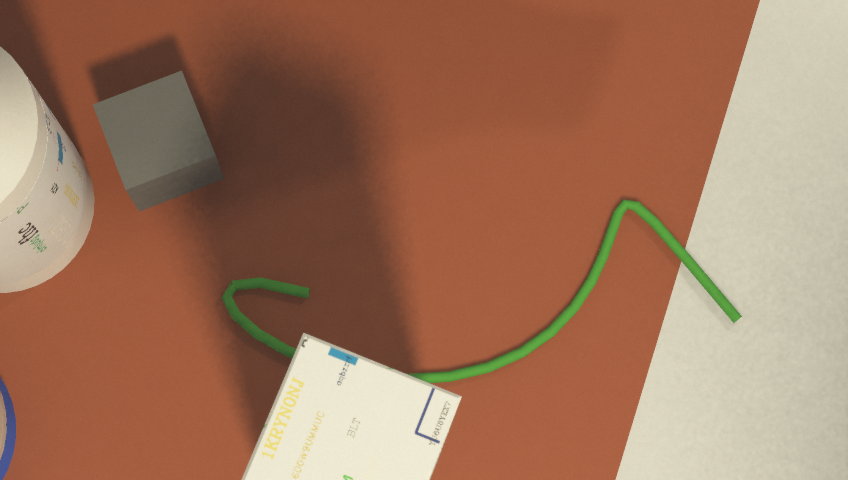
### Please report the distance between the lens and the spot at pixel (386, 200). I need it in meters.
0.577 m

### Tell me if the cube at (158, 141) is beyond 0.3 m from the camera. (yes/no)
Yes

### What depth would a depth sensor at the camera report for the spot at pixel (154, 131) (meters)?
0.548 m

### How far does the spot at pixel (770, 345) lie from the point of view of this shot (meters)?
0.570 m

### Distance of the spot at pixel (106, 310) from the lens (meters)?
0.567 m

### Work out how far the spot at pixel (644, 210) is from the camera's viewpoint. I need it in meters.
0.575 m

